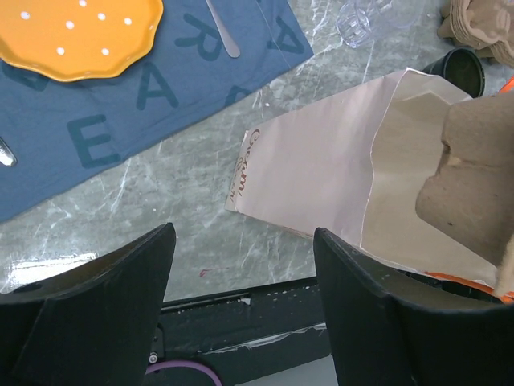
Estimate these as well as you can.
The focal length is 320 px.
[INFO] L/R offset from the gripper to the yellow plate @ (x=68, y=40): 20 centimeters left
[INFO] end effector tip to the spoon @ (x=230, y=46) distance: 34 centimeters
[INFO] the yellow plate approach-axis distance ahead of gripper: 26 centimeters
